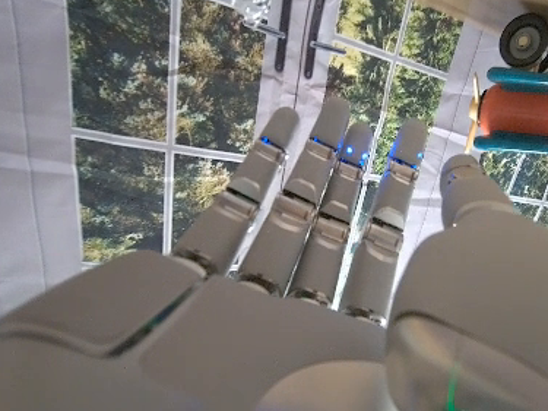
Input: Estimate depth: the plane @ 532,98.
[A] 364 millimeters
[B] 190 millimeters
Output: A
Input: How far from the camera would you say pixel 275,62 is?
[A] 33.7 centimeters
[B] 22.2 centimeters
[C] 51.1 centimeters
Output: C
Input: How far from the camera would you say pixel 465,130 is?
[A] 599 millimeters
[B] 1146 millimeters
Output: A
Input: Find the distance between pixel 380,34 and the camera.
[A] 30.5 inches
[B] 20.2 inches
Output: B
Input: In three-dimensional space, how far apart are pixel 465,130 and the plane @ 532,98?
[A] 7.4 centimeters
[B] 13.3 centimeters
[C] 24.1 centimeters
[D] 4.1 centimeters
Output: C
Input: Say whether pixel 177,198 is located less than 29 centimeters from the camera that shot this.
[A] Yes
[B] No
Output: B
